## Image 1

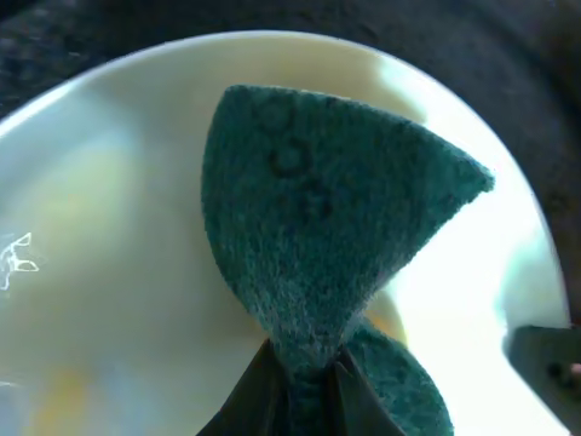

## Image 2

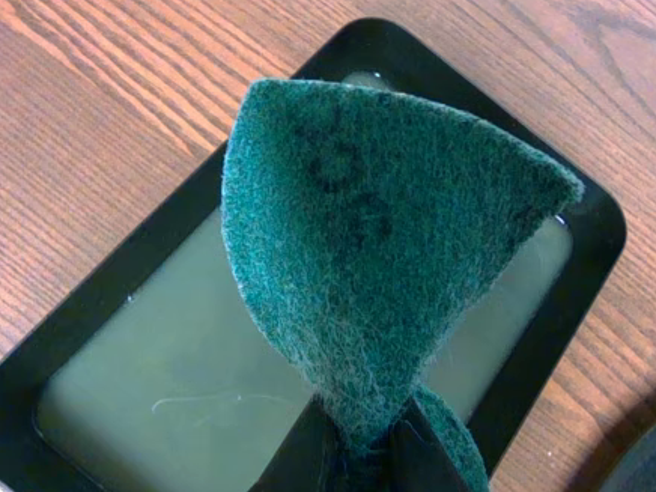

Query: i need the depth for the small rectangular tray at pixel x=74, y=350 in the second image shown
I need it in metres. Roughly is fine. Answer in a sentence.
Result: The camera sees the small rectangular tray at pixel x=74, y=350 in the second image shown at a depth of 0.23 m.
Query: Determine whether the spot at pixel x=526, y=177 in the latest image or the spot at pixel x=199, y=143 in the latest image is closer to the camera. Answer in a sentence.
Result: In the comparison between the spot at pixel x=526, y=177 in the latest image and the spot at pixel x=199, y=143 in the latest image, the closer to the camera is the spot at pixel x=526, y=177 in the latest image.
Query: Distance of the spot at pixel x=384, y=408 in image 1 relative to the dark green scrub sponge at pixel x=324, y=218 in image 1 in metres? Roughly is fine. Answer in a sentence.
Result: The Euclidean distance from the dark green scrub sponge at pixel x=324, y=218 in image 1 to the spot at pixel x=384, y=408 in image 1 measures 0.03 m.
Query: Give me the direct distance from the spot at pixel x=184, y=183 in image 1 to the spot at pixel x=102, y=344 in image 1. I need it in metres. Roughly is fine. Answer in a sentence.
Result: Measured in 3D, the distance from the spot at pixel x=184, y=183 in image 1 to the spot at pixel x=102, y=344 in image 1 is 0.05 m.
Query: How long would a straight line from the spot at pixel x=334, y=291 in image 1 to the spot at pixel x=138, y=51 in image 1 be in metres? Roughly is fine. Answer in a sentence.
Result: The Euclidean distance from the spot at pixel x=334, y=291 in image 1 to the spot at pixel x=138, y=51 in image 1 measures 0.07 m.
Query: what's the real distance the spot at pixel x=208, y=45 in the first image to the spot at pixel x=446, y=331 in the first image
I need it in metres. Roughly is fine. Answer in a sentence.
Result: The direct distance between the spot at pixel x=208, y=45 in the first image and the spot at pixel x=446, y=331 in the first image works out to 0.12 m.
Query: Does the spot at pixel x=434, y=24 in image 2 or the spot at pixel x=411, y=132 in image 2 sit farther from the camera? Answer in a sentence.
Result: Between the spot at pixel x=434, y=24 in image 2 and the spot at pixel x=411, y=132 in image 2, the one lying at greater depth is the spot at pixel x=434, y=24 in image 2.
